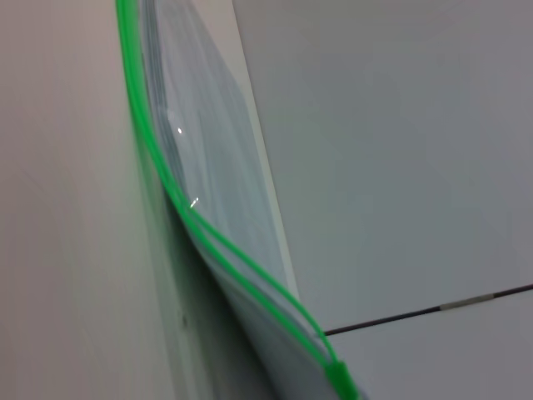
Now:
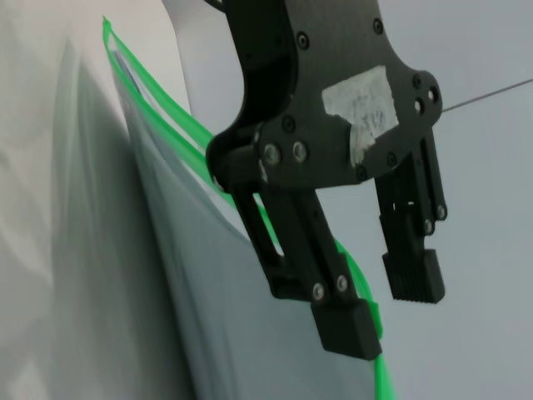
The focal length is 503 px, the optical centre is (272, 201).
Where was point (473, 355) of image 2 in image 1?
[472, 124]
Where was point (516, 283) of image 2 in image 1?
[519, 63]
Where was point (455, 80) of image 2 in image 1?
out of view
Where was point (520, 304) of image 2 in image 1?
[519, 80]
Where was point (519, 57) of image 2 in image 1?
out of view
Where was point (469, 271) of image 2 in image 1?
[477, 53]
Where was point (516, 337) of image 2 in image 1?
[512, 108]
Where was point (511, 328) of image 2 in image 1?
[509, 101]
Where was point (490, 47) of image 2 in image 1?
out of view
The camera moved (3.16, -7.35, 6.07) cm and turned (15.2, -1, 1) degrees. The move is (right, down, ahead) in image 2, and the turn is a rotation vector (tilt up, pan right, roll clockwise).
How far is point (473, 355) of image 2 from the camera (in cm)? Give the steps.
In image 1: (472, 124)
Lens distortion: small
Without the rotation = (472, 124) rotated by (-15.2, 1, -1) degrees = (481, 255)
Disparity in y = 255 - 355 = -100 px
Pixels from centre = 255 - 201 = 54 px
Depth = (focal length · move down - pixels from centre · move ahead) / disparity = (503 · (-7.35) - 54 · 6.07) / (-100) = (-3697.05 - 327.78) / (-100) = -4024.83 / (-100) = 40.2 cm
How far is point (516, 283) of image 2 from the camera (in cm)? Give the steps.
In image 1: (519, 63)
Lens distortion: small
Without the rotation = (519, 63) rotated by (-15.2, 1, -1) degrees = (519, 195)
Disparity in y = 195 - 283 = -88 px
Pixels from centre = 195 - 201 = -6 px
Depth = (focal length · move down - pixels from centre · move ahead) / disparity = (503 · (-7.35) - (-6) · 6.07) / (-88) = (-3697.05 - (-36.42)) / (-88) = -3660.63 / (-88) = 41.6 cm
